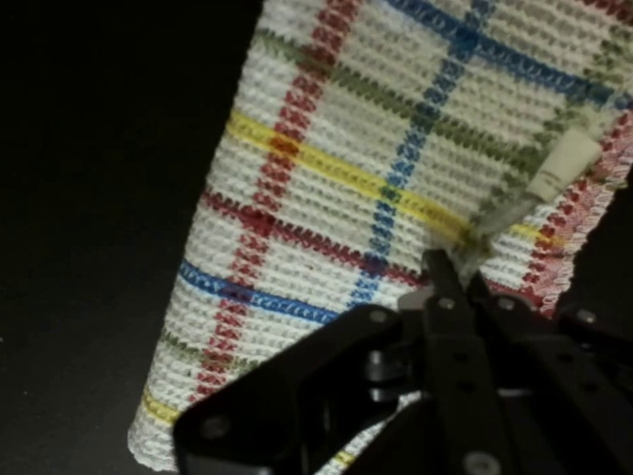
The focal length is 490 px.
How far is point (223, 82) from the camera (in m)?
0.183
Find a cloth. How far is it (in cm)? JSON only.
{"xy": [411, 98], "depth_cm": 17.0}
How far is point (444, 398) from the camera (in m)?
0.086
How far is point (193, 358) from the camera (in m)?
0.186
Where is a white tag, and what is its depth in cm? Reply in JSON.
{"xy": [575, 153], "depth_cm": 17.8}
